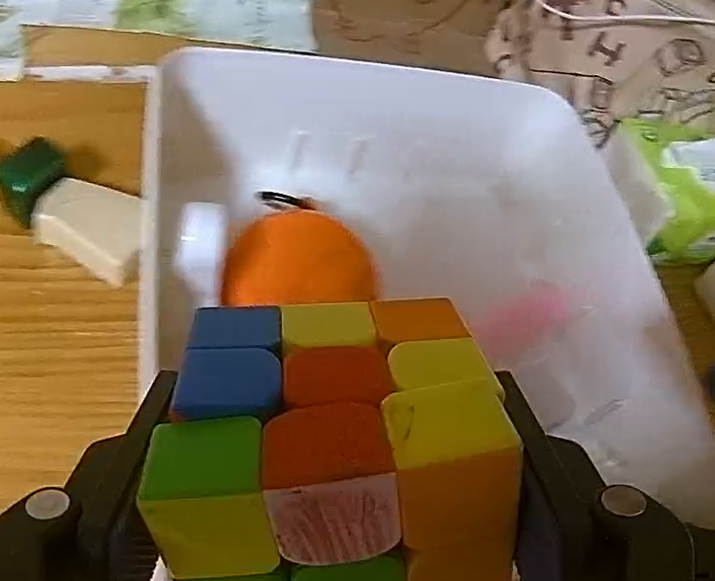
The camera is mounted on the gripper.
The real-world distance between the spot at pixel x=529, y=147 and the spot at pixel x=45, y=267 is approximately 29.9cm.
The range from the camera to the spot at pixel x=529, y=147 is 37.3cm.
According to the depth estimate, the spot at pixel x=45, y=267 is 29.2cm from the camera.
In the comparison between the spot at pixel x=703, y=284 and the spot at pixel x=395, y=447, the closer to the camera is the spot at pixel x=395, y=447.
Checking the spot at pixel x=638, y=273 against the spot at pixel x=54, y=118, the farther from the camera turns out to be the spot at pixel x=54, y=118.
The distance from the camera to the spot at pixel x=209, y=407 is 9.8cm.
